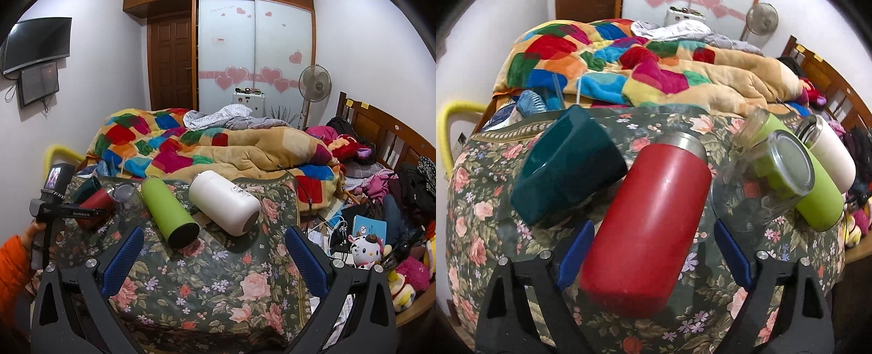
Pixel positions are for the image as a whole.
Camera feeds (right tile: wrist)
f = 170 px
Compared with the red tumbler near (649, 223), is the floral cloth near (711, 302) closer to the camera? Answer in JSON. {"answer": false}
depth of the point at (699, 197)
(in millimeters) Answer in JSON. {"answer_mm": 103}
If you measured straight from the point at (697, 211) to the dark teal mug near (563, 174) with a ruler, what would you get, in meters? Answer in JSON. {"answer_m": 0.086}
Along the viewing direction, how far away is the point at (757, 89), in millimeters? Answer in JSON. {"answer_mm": 437}
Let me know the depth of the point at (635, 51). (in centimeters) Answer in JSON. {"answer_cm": 41.5}
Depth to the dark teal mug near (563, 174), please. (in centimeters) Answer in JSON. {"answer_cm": 9.3}
